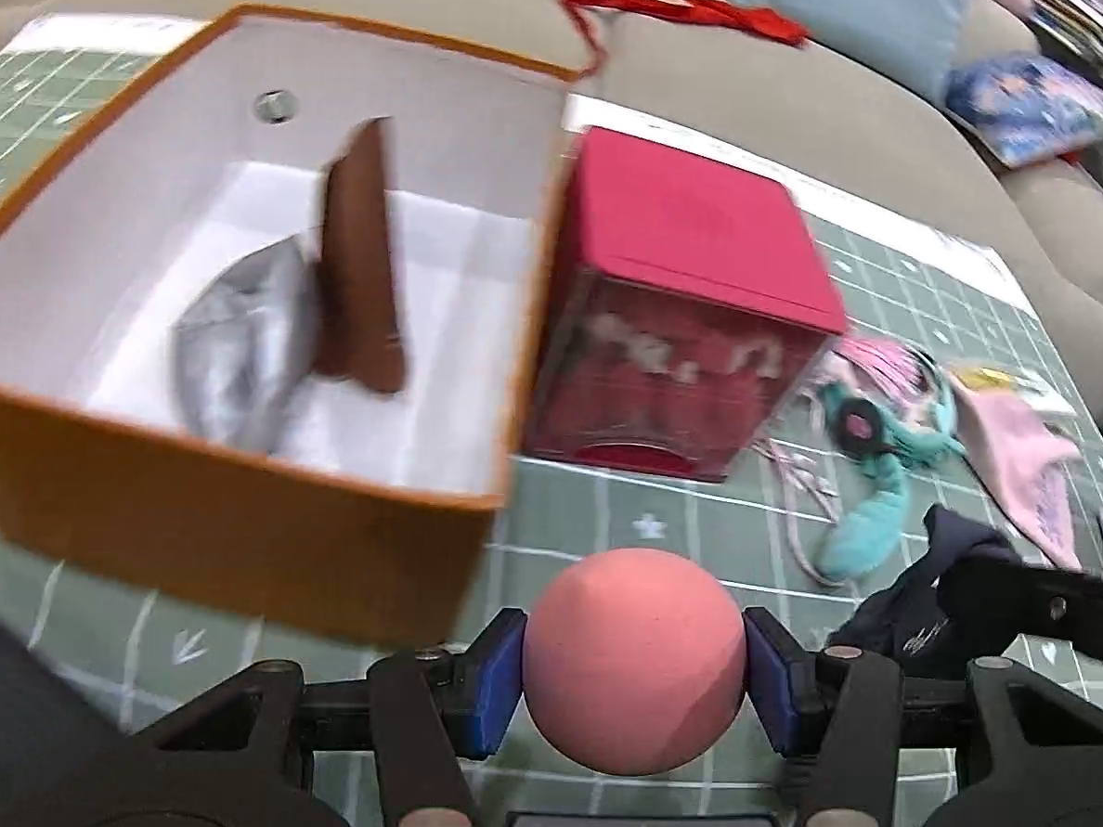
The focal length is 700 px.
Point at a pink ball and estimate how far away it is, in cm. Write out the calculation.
Pixel: (635, 642)
Edges: (523, 661), (745, 661)
Apparent span = 745 - 523 = 222 px
Physical span ~ 4.0 cm
Depth = focal length * physical span / apparent span = 700 * 4.0 / 222 = 12.6 cm
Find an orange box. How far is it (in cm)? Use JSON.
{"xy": [98, 282], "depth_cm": 24.3}
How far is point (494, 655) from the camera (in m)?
0.111
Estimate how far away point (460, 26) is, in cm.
59.5
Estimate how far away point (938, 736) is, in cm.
8.5
